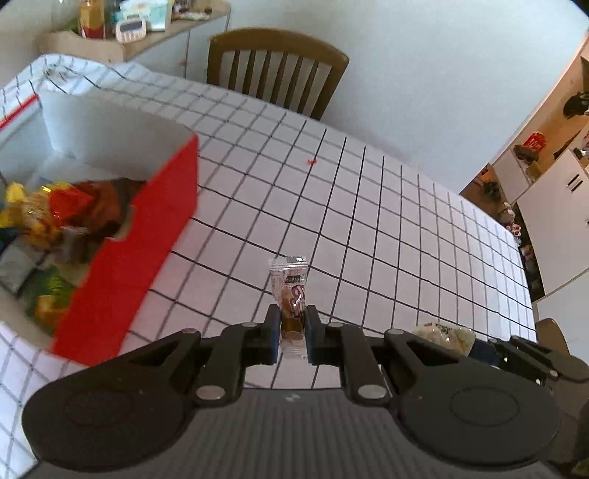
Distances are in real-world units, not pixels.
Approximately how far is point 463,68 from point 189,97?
965 millimetres

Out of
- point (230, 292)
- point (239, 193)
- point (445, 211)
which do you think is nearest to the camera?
point (230, 292)

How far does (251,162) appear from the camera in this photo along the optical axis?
0.362 m

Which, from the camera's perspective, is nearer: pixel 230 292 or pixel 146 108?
pixel 230 292

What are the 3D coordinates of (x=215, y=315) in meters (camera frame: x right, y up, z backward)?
(-0.072, -0.067, -0.249)

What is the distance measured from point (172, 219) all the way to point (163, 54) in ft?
1.971

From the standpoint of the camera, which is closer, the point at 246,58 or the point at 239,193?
the point at 239,193

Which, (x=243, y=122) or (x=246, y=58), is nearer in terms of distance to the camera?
(x=243, y=122)

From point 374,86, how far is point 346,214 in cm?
83.4

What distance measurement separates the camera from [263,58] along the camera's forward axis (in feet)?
2.383

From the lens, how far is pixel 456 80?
77.1cm

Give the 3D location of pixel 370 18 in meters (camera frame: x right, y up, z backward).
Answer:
(0.273, 0.786, -0.683)

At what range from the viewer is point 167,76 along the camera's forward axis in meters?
0.426

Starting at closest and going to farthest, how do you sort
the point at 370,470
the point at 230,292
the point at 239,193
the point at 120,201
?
the point at 370,470
the point at 120,201
the point at 230,292
the point at 239,193

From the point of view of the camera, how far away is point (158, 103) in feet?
1.246

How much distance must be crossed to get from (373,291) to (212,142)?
0.295 meters

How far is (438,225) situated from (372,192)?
129mm

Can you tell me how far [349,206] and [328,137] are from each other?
148mm

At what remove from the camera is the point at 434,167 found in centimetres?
112.7

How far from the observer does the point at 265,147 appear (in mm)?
385

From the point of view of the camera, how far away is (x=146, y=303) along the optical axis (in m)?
0.233

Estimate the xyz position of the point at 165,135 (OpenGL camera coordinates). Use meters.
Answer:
(-0.118, 0.103, -0.224)

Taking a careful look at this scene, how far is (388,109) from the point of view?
975 mm
